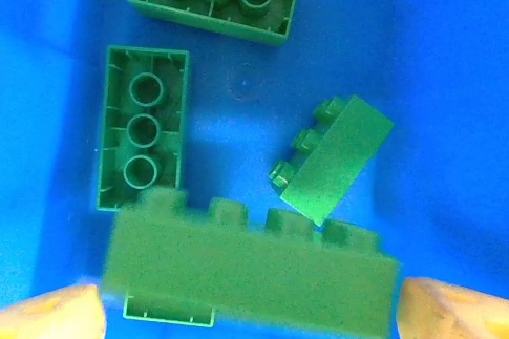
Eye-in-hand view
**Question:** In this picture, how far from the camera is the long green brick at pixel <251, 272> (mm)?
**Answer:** 78 millimetres

